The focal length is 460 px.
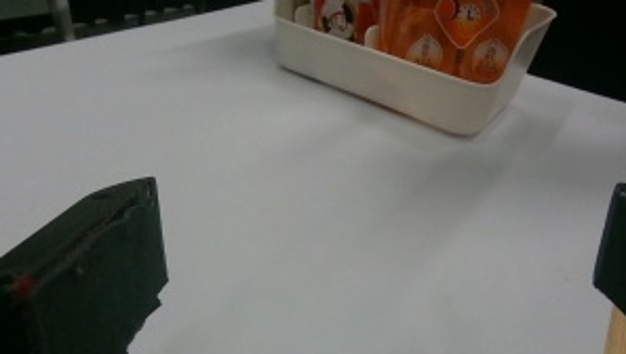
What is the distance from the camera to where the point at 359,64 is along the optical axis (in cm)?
39.5

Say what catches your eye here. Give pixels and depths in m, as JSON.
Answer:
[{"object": "cream plastic bin", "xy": [422, 83], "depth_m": 0.368}]

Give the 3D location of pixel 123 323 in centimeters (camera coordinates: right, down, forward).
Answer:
(-3.2, 2.5, 7.9)

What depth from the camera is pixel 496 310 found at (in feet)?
0.746

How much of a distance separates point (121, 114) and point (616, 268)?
346mm

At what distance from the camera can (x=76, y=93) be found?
372 mm

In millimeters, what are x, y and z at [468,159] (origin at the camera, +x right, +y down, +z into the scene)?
(122, -14, 352)

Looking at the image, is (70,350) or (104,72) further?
(104,72)

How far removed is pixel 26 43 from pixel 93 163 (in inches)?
80.78

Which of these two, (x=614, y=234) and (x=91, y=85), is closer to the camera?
(x=614, y=234)

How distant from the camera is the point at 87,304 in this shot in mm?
70

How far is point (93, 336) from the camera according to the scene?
7.1cm

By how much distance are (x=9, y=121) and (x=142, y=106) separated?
0.288 ft

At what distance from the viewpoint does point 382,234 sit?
268 mm

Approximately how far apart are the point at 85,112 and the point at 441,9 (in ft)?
0.942

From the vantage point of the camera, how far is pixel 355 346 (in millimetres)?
203

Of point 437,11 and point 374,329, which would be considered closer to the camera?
point 374,329

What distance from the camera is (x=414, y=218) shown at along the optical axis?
284mm
